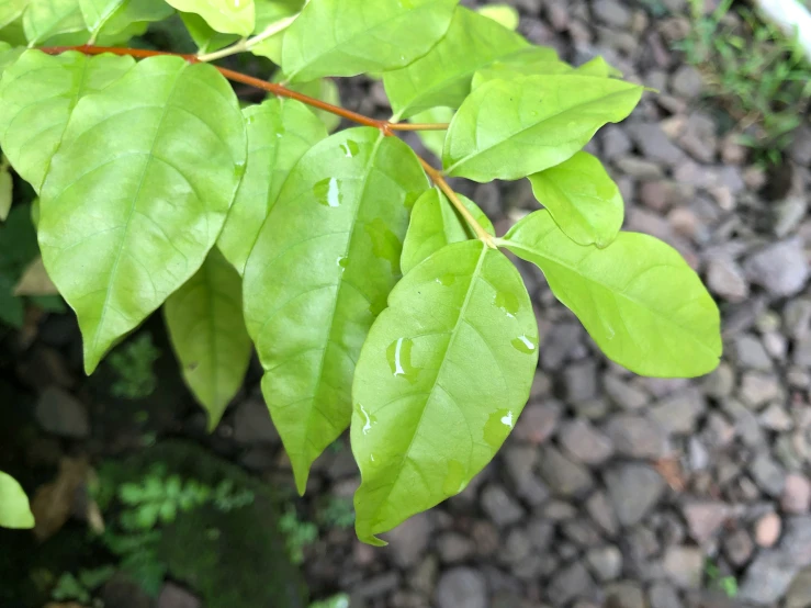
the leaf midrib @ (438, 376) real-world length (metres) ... 0.07
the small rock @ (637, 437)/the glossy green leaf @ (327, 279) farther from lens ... small rock
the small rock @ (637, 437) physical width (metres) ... 0.02
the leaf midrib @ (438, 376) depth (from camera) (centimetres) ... 19
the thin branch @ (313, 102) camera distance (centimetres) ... 22
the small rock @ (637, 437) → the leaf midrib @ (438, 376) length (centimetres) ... 29
